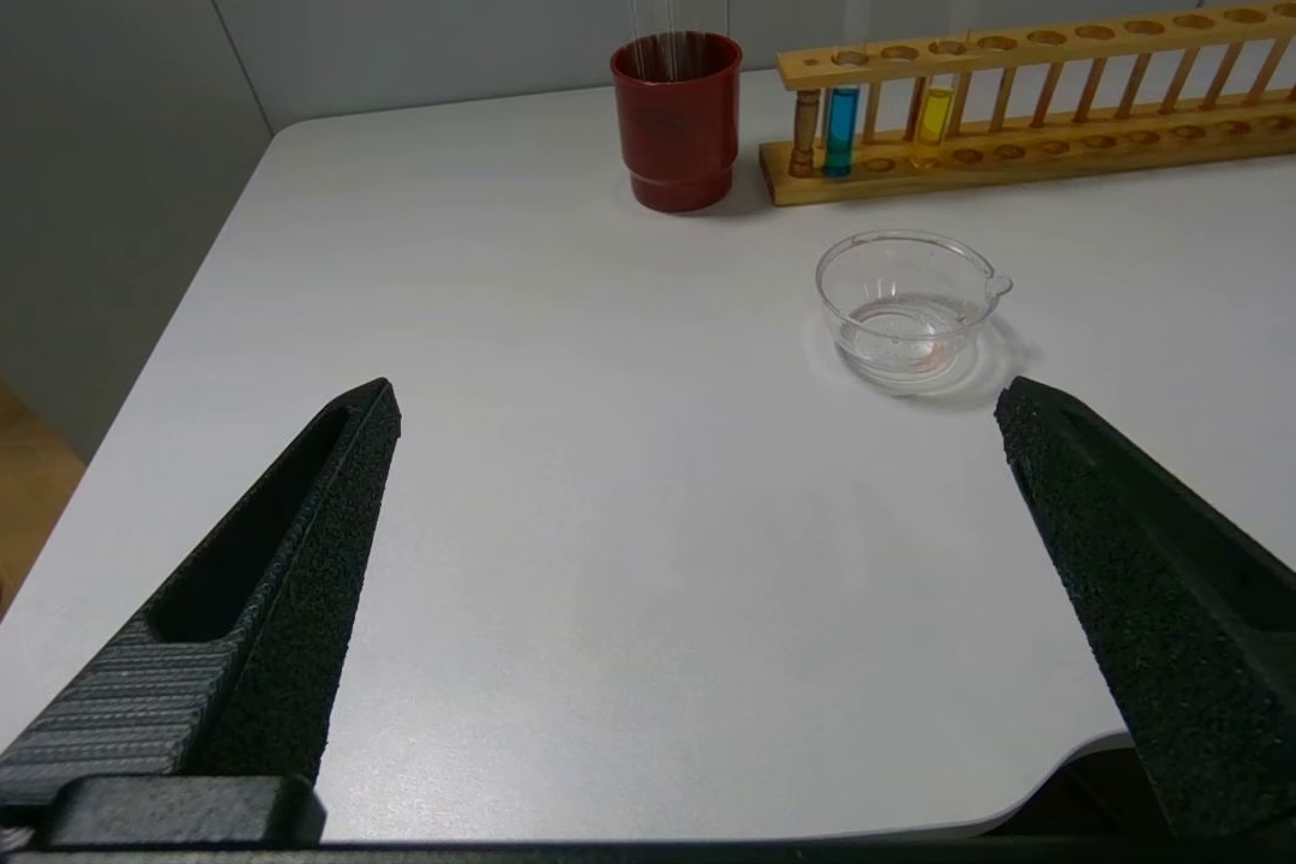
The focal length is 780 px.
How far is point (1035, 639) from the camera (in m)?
0.29
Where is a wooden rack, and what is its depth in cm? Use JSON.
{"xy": [1125, 136], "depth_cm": 50.6}
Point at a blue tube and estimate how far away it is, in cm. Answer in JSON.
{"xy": [843, 97], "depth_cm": 47.6}
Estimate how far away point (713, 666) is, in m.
0.29
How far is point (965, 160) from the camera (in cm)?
50.5
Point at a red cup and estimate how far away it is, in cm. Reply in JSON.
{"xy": [677, 115], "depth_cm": 46.5}
